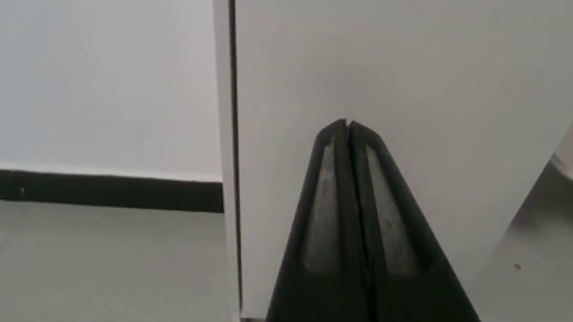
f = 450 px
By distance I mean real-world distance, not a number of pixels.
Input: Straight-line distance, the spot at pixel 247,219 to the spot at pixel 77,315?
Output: 0.420m
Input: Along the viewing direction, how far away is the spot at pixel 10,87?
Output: 0.642m
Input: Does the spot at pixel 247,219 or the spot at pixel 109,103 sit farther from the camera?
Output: the spot at pixel 109,103
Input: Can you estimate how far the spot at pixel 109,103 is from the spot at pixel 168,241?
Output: 0.233m
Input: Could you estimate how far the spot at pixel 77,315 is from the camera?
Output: 0.655m
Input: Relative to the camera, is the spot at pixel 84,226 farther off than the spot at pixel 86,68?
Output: yes
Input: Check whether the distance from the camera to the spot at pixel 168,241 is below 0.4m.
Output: no
